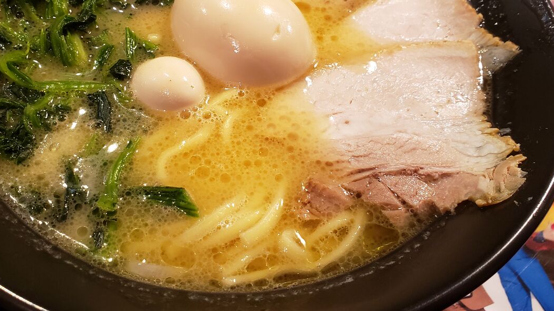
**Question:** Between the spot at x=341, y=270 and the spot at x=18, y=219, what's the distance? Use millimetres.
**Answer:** 96 mm

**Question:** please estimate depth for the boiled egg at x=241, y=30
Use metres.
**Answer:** 0.195 m

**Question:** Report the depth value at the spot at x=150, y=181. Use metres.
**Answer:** 0.184 m

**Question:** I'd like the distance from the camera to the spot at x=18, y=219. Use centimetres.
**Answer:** 17.1 cm

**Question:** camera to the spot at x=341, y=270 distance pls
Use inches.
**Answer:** 6.7 in

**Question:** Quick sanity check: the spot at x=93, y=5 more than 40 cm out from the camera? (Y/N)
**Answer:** N

